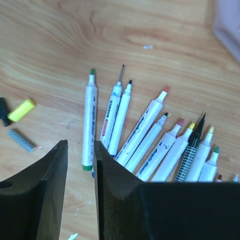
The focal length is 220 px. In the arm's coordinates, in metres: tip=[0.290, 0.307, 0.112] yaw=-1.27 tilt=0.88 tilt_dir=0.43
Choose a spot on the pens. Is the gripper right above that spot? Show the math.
Pens: pixel (142, 126)
Spot straight below the gripper: (97, 136)
Error right in the image: about 0.050 m
Error up in the image: about 0.013 m
Image right, in the arm's axes = (cos(yaw), sin(yaw)) = (cos(-1.27), sin(-1.27)) = (0.296, -0.955)
Image up, in the arm's axes = (-sin(yaw), cos(yaw)) = (0.955, 0.296)
Move = error right * image right + error up * image up = 0.050 * (0.296, -0.955) + 0.013 * (0.955, 0.296) = (0.027, -0.044) m
New position = tip + move = (0.290, 0.307) + (0.027, -0.044) = (0.317, 0.263) m
Distance to move = sqrt(0.027^2 + (-0.044)^2) = 0.052 m
Lined up (within 0.02 m)? 0.052 >= 0.02, so no
